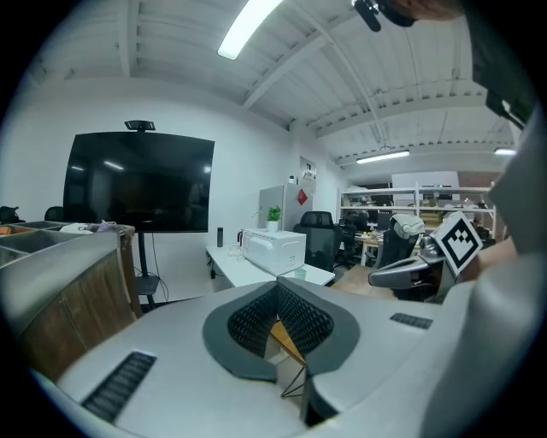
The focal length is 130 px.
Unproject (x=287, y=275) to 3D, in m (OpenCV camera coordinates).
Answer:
(0.080, 0.376, 0.800)

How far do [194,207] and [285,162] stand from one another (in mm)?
1709

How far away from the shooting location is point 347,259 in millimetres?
2561

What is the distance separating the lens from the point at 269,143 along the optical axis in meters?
1.866

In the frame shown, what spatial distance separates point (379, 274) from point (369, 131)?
3121mm

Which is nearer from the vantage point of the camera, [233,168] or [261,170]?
[233,168]

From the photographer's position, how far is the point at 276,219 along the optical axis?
0.964m

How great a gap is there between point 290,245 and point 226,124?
169.1 cm

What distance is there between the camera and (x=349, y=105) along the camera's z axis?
4.773 ft

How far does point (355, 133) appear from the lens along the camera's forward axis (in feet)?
7.097

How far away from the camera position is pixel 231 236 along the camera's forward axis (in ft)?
5.082

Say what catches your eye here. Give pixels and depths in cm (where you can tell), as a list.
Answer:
- cup (299, 273): 65.5 cm
- large dark screen (142, 185)

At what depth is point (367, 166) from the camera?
3238 millimetres

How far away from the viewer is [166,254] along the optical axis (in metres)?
1.073

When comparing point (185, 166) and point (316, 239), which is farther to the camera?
point (316, 239)

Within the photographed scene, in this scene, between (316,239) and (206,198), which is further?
(316,239)

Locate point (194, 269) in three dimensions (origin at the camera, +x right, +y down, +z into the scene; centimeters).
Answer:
(-90.9, 58.1, 125.9)

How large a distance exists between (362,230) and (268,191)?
2.612 metres
